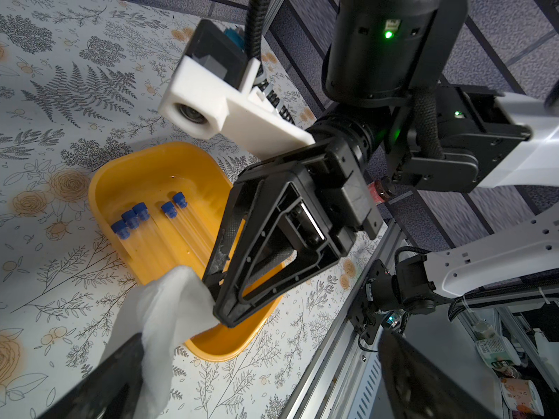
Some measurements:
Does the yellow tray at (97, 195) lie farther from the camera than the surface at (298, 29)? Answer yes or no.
No
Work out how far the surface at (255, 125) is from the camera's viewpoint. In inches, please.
Its depth is about 5.4 inches.
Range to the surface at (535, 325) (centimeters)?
About 102.4 centimeters from the camera.
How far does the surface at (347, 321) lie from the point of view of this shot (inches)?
It's about 18.4 inches away.
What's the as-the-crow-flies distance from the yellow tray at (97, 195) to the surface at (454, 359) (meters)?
Best guess: 0.840 meters.
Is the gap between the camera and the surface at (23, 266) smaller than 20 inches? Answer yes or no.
Yes
